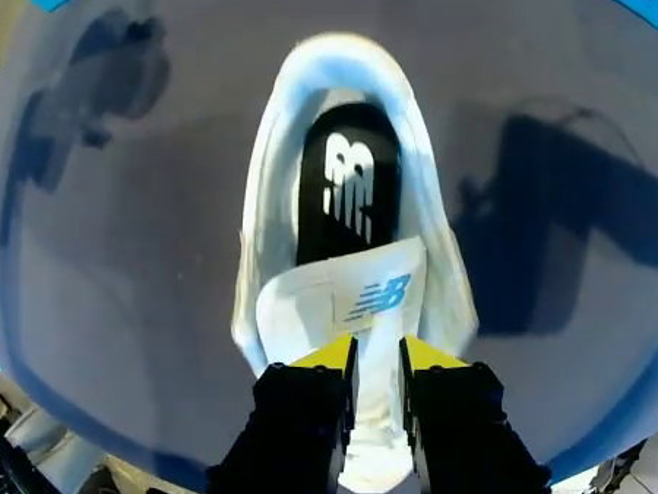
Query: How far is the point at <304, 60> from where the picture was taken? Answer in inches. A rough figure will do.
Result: 4 in
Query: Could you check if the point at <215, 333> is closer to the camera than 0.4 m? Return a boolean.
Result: true
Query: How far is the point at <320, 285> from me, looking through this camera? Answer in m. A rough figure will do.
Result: 0.11 m
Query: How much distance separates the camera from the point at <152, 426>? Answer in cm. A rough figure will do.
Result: 25 cm
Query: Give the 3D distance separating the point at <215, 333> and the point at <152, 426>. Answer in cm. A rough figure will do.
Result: 17 cm
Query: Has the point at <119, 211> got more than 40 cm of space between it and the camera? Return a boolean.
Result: false
